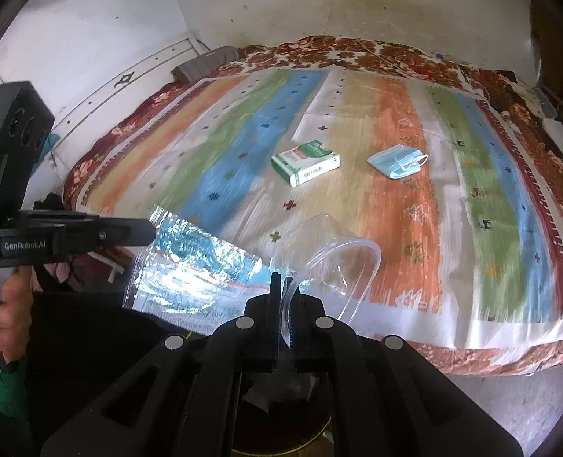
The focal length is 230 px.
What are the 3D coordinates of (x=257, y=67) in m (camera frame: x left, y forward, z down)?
(0.113, 0.861, -0.755)

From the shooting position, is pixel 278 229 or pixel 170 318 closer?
pixel 170 318

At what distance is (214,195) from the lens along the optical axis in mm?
391

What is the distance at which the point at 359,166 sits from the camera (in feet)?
1.234

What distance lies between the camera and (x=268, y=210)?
0.345m

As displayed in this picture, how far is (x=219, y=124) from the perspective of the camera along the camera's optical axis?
0.559 meters

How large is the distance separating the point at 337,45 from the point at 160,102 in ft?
3.027

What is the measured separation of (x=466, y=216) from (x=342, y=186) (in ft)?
0.729

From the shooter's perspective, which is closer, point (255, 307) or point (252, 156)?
point (255, 307)

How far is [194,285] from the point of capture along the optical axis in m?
0.160

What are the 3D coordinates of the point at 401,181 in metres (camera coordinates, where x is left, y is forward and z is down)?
(-0.204, 0.342, -0.080)

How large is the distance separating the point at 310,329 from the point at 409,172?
1.207ft

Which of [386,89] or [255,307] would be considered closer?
[255,307]

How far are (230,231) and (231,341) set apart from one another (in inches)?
10.84

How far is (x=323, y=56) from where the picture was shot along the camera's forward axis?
2.658 feet

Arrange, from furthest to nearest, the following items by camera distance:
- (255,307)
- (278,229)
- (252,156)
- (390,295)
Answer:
1. (252,156)
2. (278,229)
3. (390,295)
4. (255,307)

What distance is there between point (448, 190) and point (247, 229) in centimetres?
35.0

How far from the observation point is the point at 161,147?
56.1 cm

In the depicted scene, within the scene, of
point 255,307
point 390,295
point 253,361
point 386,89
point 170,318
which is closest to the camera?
point 253,361

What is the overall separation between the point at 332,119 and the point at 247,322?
0.505 m

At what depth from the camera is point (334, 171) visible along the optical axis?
14.81 inches

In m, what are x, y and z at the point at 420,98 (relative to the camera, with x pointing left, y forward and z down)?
(-0.437, 0.523, -0.409)

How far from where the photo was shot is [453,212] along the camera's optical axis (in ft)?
0.941
